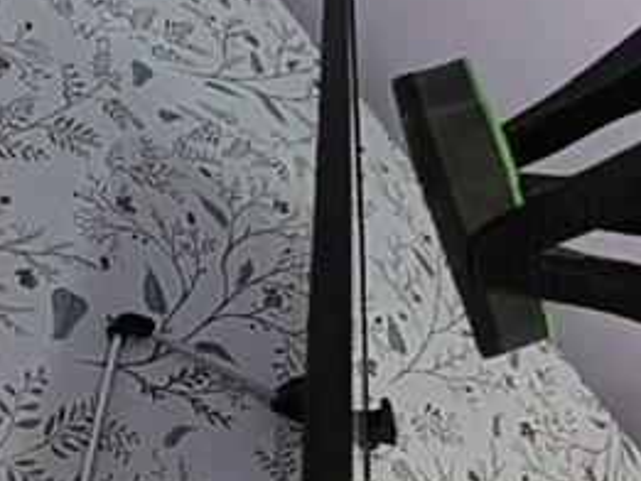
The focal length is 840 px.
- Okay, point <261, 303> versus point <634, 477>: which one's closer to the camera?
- Point <261, 303>.
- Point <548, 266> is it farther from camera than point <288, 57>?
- No.
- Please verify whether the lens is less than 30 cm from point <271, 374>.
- No.
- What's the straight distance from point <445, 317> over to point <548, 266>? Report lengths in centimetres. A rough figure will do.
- About 46 cm.
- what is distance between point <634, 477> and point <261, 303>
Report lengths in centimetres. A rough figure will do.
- About 40 cm.
